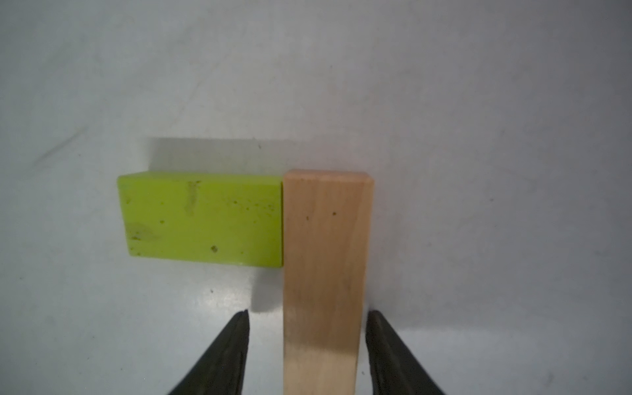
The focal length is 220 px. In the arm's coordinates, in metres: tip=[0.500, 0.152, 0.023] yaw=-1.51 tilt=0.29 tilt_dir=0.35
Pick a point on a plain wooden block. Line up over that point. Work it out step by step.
Plain wooden block: at (325, 274)
Spot straight below the gripper: (308, 323)
Offset right in the image ≈ 0.006 m
Offset up in the image ≈ 0.029 m
Image right, in the arm's axes = (cos(yaw), sin(yaw)) = (cos(-1.51), sin(-1.51)) = (0.061, -0.998)
Image up, in the arm's axes = (-sin(yaw), cos(yaw)) = (0.998, 0.061)
Move = offset right × image right + offset up × image up = 0.006 × (0.061, -0.998) + 0.029 × (0.998, 0.061) = (0.029, -0.004) m
Target = tip + move = (0.500, 0.152) + (0.029, -0.004) = (0.529, 0.148) m
Distance to move = √(0.029² + (-0.004)²) = 0.029 m
Lined up to begin with (within 0.02 m)? 0.029 ≥ 0.02, so no
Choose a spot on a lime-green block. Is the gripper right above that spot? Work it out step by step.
Lime-green block: at (201, 219)
Spot straight below the gripper: (308, 323)
Offset right in the image ≈ -0.037 m
Offset up in the image ≈ 0.045 m
Image right, in the arm's axes = (cos(yaw), sin(yaw)) = (cos(-1.51), sin(-1.51)) = (0.061, -0.998)
Image up, in the arm's axes = (-sin(yaw), cos(yaw)) = (0.998, 0.061)
Move = offset right × image right + offset up × image up = -0.037 × (0.061, -0.998) + 0.045 × (0.998, 0.061) = (0.043, 0.040) m
Target = tip + move = (0.500, 0.152) + (0.043, 0.040) = (0.543, 0.192) m
Distance to move = √(0.043² + 0.040²) = 0.059 m
Lined up (within 0.02 m)? 0.059 ≥ 0.02, so no
